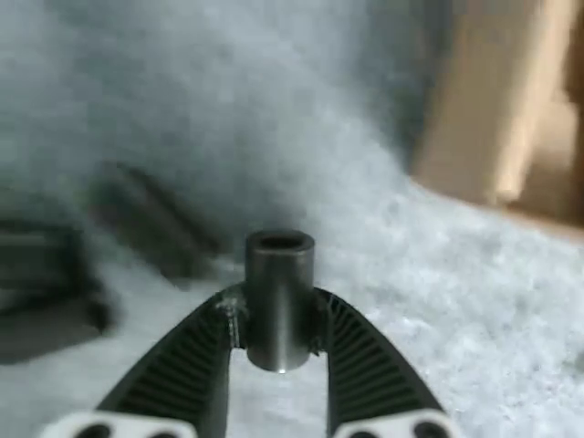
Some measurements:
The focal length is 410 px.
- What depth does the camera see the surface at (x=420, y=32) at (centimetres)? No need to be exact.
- ~12 cm
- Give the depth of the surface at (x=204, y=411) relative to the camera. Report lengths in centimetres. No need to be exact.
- ~8 cm
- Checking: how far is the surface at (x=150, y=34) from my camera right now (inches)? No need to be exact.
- ~5 in
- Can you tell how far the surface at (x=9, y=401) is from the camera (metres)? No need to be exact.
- ~0.14 m
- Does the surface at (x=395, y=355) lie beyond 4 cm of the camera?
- Yep
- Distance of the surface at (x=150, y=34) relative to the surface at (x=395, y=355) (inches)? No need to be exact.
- ~4 in
